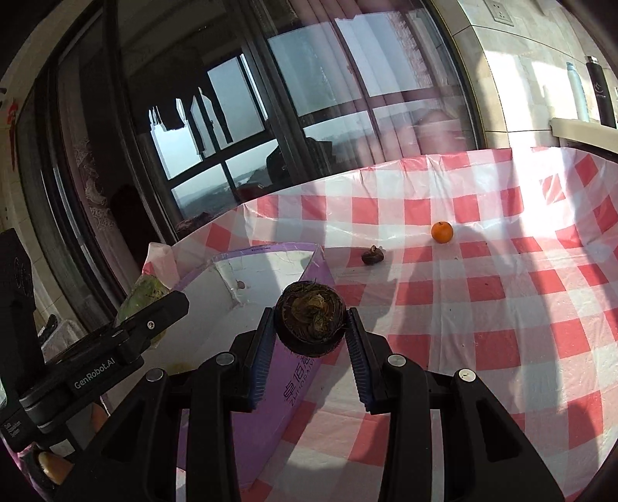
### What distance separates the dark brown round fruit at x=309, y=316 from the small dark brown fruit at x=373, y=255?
Approx. 34.9 cm

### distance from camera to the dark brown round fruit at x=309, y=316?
Approx. 11.0 cm

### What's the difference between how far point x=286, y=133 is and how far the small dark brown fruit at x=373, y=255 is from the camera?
Approx. 8.3 cm

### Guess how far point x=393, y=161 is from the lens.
Approx. 41.9 cm

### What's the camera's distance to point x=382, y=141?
Approx. 67.2 cm

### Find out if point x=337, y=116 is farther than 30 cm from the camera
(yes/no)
Yes

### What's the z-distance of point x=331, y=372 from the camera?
Approx. 26.5 cm

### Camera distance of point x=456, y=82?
Approx. 44.7 cm

